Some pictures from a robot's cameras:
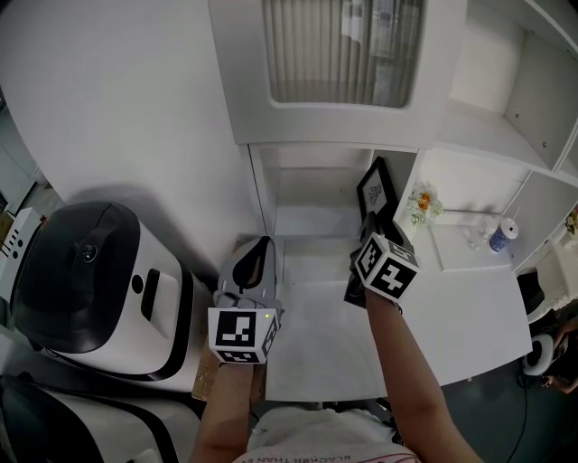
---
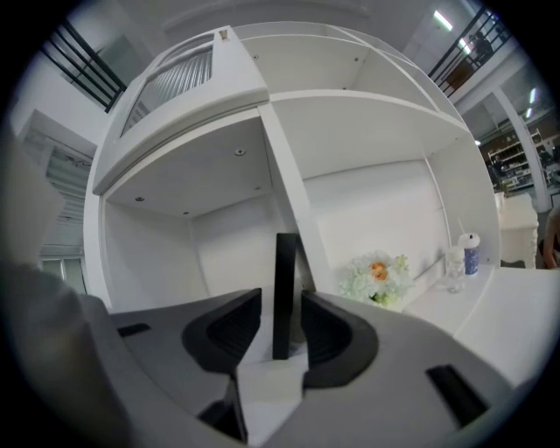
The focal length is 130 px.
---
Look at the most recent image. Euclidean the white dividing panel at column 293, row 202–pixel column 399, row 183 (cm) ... 49.2
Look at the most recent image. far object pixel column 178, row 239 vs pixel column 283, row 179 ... pixel column 178, row 239
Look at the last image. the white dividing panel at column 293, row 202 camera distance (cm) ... 9.8
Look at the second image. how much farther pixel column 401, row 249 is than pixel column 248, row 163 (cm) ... 15.0
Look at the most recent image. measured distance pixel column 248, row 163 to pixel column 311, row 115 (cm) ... 11.0
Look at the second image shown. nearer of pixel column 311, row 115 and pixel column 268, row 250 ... pixel column 311, row 115
